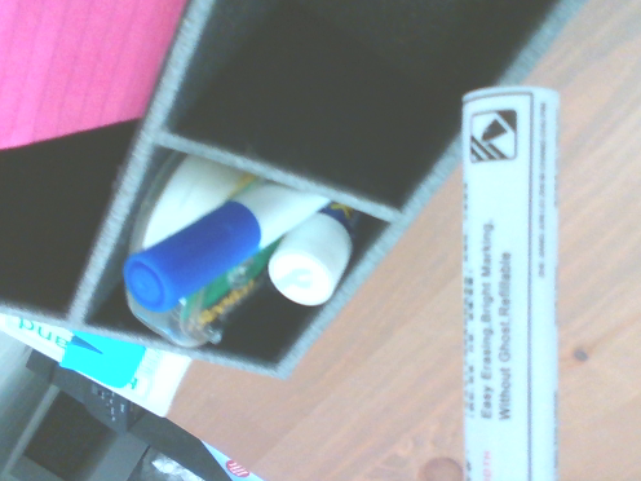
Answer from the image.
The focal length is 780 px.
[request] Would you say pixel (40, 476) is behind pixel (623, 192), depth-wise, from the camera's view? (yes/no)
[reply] yes
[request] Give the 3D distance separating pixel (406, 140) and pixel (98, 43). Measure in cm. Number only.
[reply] 9.7
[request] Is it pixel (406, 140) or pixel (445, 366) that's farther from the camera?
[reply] pixel (445, 366)
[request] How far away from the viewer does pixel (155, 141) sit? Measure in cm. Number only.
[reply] 19.5
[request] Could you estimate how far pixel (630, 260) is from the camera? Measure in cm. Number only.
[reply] 29.9
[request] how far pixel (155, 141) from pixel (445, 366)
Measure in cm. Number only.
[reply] 20.8
